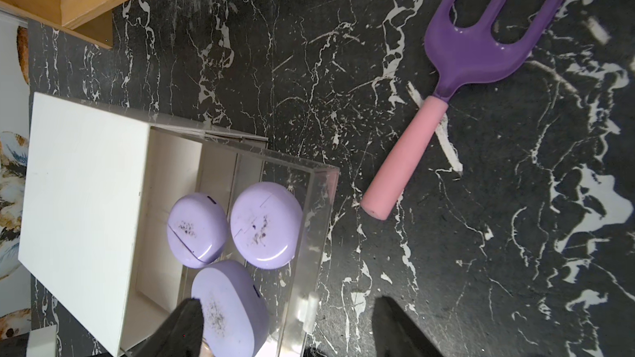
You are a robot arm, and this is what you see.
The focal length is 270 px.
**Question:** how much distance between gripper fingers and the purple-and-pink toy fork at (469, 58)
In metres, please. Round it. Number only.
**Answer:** 0.21

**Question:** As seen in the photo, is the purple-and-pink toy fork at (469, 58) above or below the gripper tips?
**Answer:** above

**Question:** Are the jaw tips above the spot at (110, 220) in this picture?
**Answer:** no

